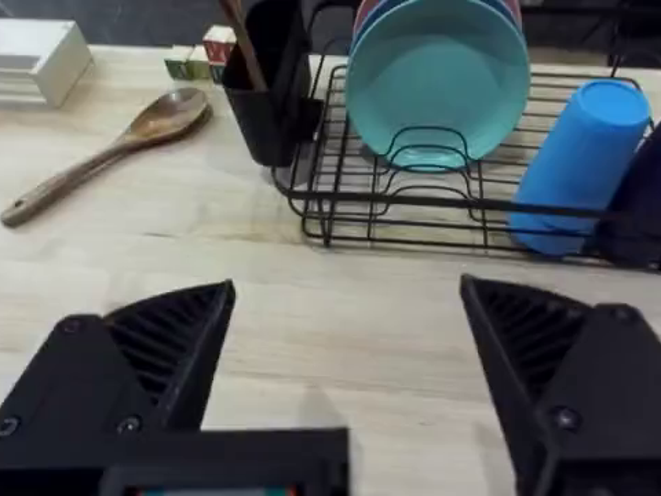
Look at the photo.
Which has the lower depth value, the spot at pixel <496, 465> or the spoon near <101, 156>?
spot at pixel <496, 465>
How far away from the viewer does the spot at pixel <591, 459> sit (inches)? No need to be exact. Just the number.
4
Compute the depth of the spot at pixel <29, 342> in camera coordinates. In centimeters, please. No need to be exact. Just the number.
45
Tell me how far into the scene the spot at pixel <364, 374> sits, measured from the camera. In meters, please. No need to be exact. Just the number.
0.42
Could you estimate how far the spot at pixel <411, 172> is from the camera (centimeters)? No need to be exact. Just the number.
55
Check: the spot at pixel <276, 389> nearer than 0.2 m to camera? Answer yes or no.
No.
